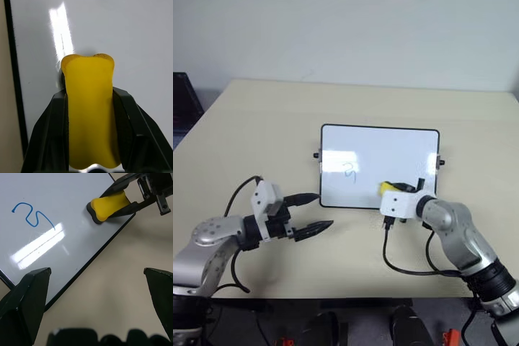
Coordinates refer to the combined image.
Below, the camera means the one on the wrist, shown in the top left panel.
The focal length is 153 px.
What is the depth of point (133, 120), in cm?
6.6
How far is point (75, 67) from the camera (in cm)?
9.2
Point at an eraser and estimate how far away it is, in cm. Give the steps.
Location: (88, 76)
Opposite edges: (87, 56), (94, 163)
Size in pixels = √((94 - 87)² + (163 - 56)²) = 107 px
Actual size ≈ 6.0 cm
Distance from the camera = focal length × actual size / size in pixels = 153 × 6.0 / 107 = 8.6 cm
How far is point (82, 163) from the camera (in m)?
0.079
